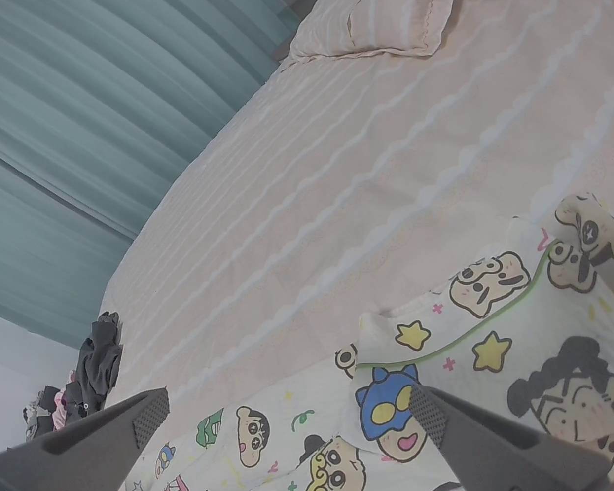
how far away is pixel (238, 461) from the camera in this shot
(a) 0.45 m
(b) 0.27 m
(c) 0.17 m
c
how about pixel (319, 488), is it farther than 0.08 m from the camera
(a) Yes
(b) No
a
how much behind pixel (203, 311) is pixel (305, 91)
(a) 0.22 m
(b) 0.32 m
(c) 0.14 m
a
